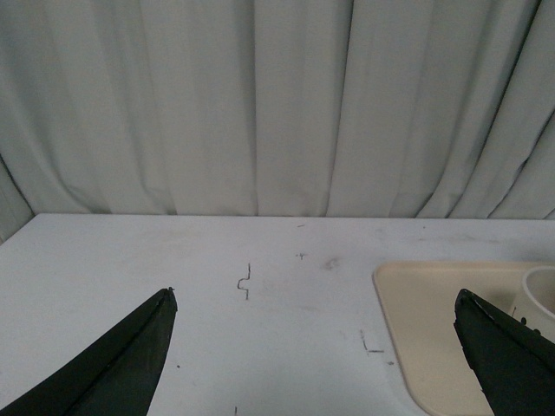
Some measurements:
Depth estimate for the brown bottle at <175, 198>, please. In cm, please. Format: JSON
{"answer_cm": null}
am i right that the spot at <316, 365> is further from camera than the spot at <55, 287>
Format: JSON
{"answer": false}
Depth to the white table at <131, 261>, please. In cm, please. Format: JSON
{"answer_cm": 50.9}
